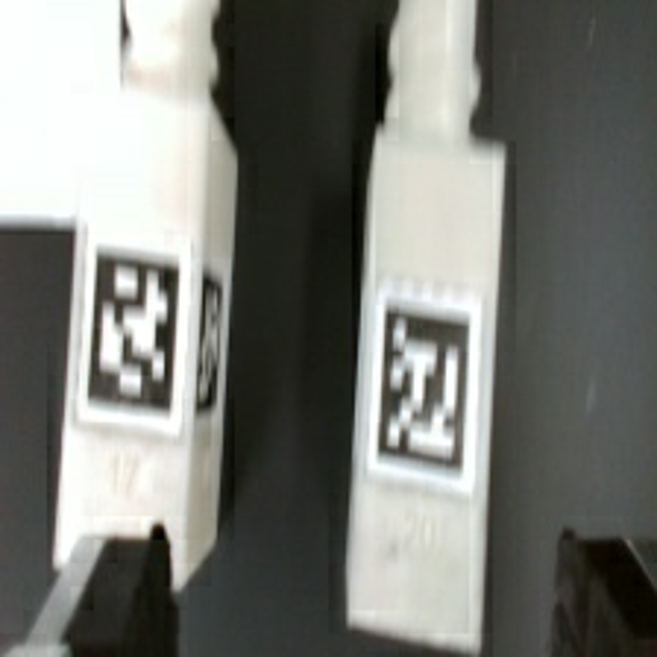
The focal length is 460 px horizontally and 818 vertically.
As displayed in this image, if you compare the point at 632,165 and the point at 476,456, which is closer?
the point at 476,456

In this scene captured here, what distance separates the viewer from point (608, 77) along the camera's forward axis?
137mm

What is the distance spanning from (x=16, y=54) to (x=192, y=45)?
0.06 metres

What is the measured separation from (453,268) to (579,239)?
5.4cm

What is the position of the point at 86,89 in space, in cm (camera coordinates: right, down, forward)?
(-7.3, -3.9, 13.8)

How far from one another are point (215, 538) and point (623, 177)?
0.13 m

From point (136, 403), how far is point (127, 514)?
0.01 meters

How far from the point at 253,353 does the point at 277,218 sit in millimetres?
24

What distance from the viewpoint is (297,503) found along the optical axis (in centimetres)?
13.5

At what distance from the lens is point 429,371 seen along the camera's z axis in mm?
107

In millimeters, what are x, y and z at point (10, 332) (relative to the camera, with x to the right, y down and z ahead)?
(-96, 2, 138)

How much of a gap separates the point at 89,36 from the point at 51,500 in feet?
0.26

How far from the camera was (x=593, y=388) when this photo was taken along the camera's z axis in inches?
5.33

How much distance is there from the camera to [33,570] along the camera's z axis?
137mm

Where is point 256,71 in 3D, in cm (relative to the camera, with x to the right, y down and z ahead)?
(-2.3, -4.2, 13.8)

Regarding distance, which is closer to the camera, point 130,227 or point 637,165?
point 130,227

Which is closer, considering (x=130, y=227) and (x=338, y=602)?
(x=130, y=227)

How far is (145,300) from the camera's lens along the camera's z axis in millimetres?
108

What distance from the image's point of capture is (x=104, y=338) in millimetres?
108

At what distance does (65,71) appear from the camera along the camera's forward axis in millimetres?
138

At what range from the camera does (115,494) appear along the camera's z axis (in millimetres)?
106
